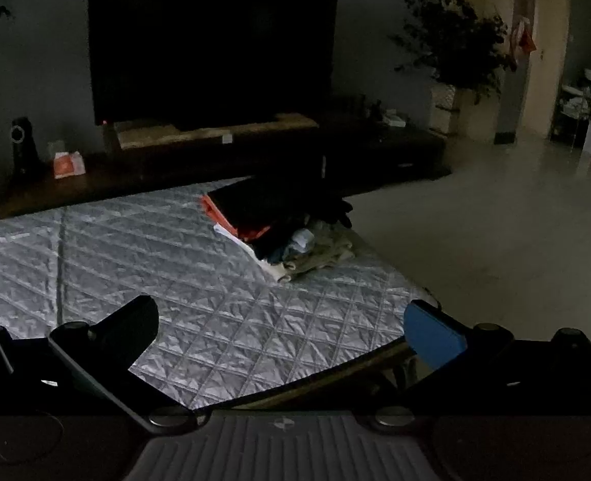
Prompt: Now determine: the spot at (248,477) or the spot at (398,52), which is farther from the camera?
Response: Comparing how far the spot at (248,477) and the spot at (398,52) are from the camera, the farther is the spot at (398,52).

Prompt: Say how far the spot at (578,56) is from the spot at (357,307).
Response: The distance of the spot at (578,56) from the spot at (357,307) is about 308 cm.

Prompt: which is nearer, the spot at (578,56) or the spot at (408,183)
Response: In this photo, of the spot at (578,56) and the spot at (408,183), the one closer to the camera is the spot at (408,183).

